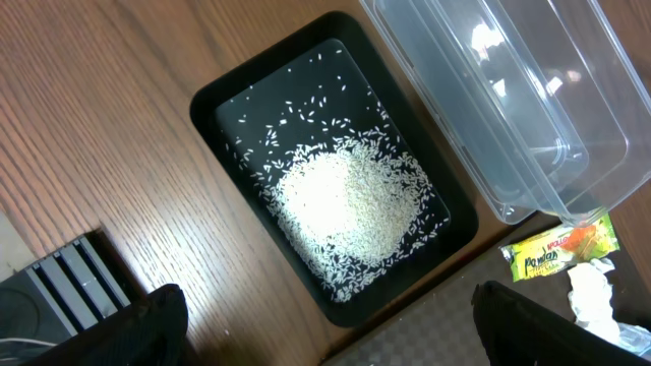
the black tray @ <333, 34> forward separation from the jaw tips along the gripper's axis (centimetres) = 31.4
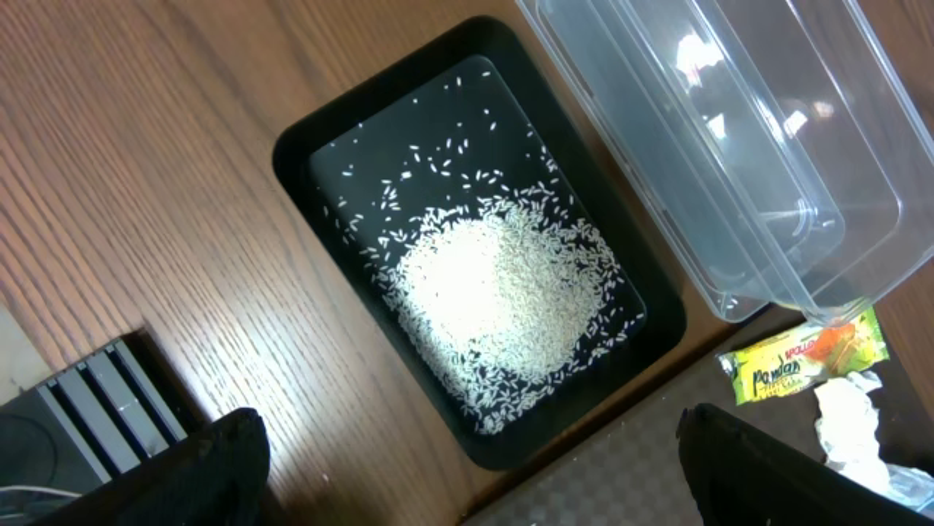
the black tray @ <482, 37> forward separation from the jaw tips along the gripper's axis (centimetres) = 31.1
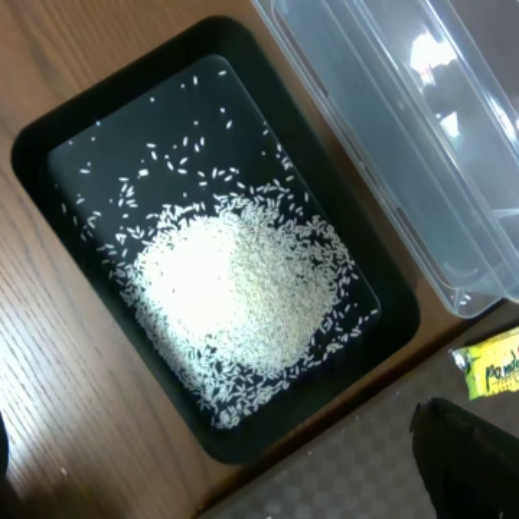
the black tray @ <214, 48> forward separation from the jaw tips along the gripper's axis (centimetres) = 31.4
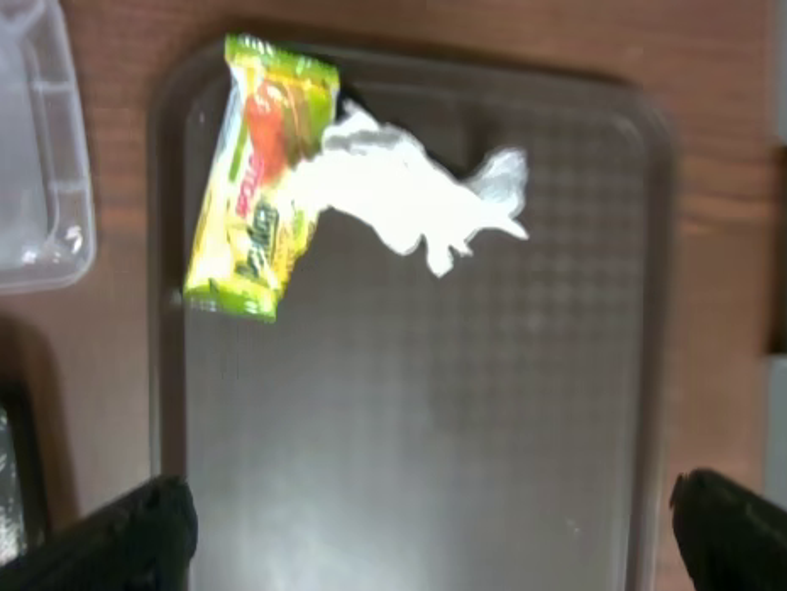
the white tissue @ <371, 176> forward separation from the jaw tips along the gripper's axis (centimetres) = 20.7
